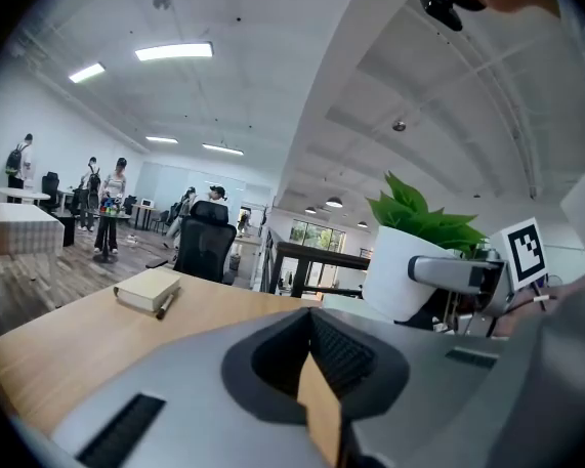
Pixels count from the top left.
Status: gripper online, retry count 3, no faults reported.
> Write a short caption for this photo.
A gripper's view over a wooden desk in a bright open office with people in the background.
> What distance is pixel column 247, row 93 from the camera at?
2.53 metres
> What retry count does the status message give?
3
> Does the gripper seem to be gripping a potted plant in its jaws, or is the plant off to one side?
Off to one side
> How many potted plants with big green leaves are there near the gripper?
One
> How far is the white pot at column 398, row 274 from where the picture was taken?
0.14 metres
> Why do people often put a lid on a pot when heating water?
A lid keeps the heat in, so the water boils sooner.
